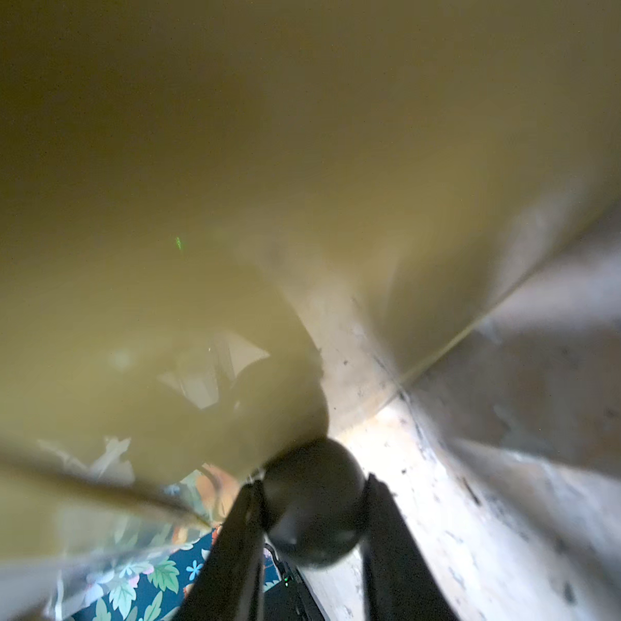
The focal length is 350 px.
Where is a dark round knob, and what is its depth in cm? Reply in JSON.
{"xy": [313, 479], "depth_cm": 8.3}
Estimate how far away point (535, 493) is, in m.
0.072
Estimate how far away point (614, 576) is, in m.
0.062
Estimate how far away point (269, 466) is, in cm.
9.1
